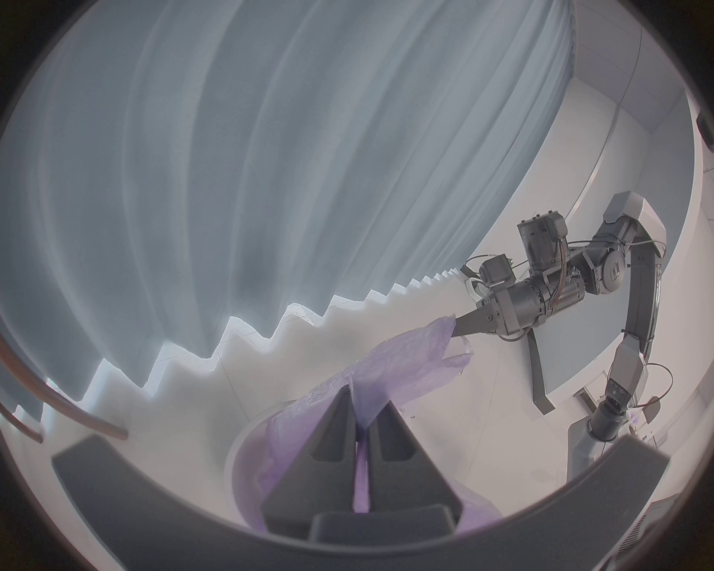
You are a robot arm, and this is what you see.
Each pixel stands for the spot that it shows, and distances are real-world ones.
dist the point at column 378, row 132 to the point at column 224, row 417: 0.78 metres
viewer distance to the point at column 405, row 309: 1.00 metres
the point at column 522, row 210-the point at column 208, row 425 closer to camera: the point at column 208, row 425
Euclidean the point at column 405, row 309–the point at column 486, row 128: 0.89 metres
